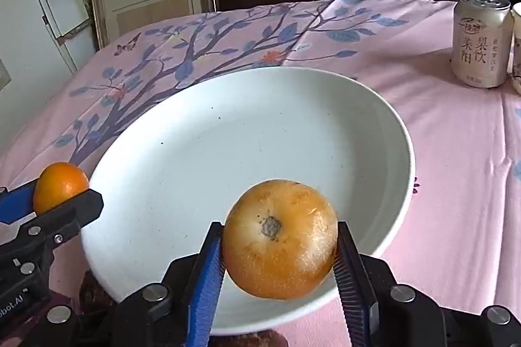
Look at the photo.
[request] With x increasing rightward, is the step dx from the plate located at 172,175 to the image centre positive?
[reply] yes
[request] In the camera image, which way should you move to go from the small orange located at 62,180 toward the pale yellow-orange fruit located at 279,238, left or right?
[reply] right
[request] If a sheet slid horizontally across the camera's lens and covered the small orange located at 62,180 before the pale yellow-orange fruit located at 279,238, which side did it come in from, left or right?
[reply] left
